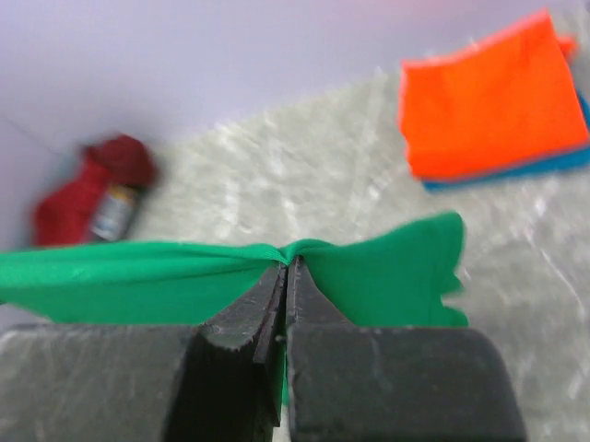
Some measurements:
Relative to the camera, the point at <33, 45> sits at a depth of 66.2 centimetres.
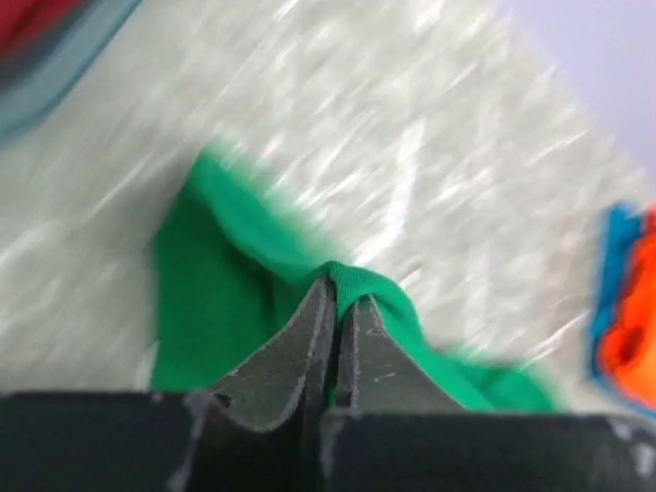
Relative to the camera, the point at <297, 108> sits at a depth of 39.3 centimetres.
